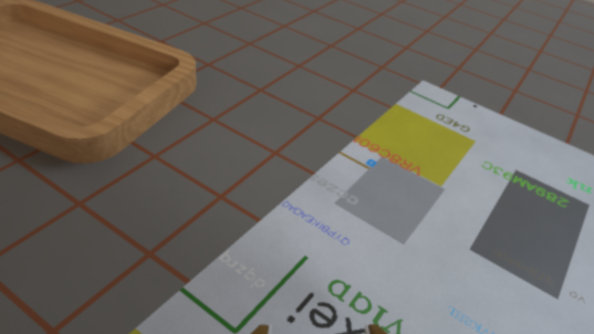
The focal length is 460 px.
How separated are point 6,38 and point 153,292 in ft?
0.619

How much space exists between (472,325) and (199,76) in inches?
7.22

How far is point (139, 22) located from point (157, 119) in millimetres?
106

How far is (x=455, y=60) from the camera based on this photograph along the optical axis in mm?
311

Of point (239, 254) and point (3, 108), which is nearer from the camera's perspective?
point (239, 254)

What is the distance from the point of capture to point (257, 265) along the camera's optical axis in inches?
6.56

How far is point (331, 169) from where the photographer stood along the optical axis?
211mm

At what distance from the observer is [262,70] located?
0.888 feet

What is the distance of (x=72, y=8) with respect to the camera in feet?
0.984

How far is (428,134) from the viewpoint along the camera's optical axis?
242 mm

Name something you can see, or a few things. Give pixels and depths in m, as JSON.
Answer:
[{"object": "tray", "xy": [61, 79], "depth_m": 0.234}]

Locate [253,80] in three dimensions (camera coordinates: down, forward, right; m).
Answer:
(-0.049, 0.261, -0.024)

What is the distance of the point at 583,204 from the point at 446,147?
67mm

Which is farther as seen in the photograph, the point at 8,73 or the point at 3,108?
the point at 8,73

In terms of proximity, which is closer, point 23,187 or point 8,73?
point 23,187

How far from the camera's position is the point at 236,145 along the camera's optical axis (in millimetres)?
216

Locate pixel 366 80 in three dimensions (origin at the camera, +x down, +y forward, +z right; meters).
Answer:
(-0.052, 0.277, 0.042)

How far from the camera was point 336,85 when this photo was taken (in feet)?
0.878
